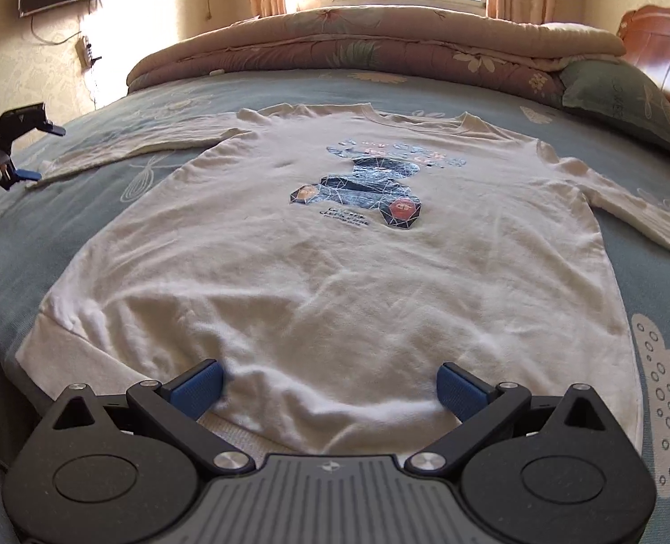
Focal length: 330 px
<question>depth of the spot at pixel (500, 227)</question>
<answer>Looks like 23.5 cm.</answer>
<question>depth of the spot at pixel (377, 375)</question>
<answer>Looks like 15.0 cm.</answer>
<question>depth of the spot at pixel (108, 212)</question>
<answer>Looks like 28.0 cm.</answer>
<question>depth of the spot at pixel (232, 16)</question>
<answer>Looks like 214.6 cm.</answer>
